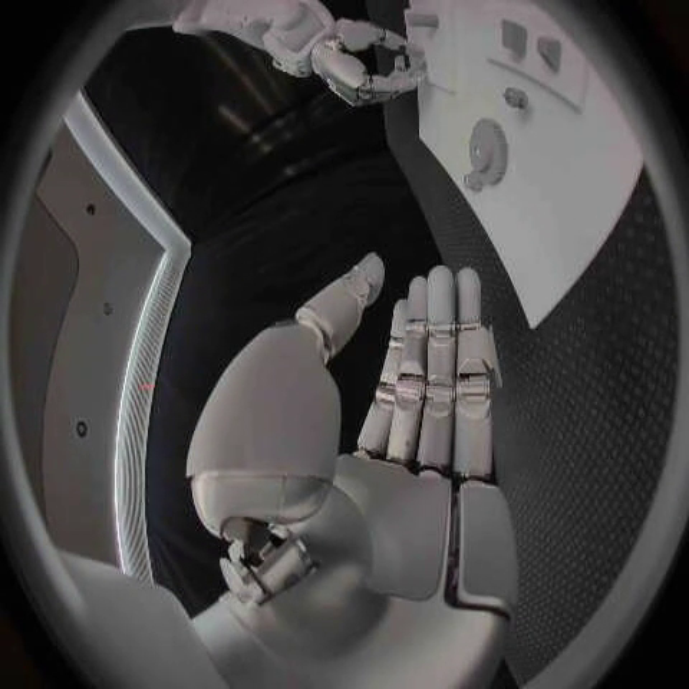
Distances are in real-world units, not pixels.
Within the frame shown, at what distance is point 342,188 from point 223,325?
995 mm

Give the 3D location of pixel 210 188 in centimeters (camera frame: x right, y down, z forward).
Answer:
(-99.9, -92.4, 103.6)

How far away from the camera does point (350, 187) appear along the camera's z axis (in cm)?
105.6

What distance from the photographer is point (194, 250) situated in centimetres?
140.5

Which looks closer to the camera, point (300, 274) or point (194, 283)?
point (300, 274)

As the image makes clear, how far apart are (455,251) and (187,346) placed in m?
1.541

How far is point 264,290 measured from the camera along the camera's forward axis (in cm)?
100.2

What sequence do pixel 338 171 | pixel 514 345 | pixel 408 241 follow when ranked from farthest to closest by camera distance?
pixel 338 171, pixel 408 241, pixel 514 345

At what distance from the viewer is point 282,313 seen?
92.4 cm

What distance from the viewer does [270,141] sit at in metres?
0.893

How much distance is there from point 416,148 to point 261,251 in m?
1.041

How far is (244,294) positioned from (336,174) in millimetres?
883

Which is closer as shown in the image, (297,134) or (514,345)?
(514,345)

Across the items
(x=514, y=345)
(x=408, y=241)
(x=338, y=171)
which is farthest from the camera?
(x=338, y=171)

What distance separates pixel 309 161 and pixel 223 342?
3.590ft

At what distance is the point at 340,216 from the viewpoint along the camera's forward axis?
3.298ft

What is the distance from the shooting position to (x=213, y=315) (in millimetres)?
1082

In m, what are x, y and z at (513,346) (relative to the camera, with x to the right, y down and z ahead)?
(0.207, 0.001, 0.188)

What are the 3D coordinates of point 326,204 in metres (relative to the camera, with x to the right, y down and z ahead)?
(-0.123, -0.691, 1.063)

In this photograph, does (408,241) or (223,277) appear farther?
(223,277)

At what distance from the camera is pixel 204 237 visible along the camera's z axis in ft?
4.544

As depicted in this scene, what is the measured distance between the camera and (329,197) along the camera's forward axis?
3.531ft

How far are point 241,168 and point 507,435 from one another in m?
1.636
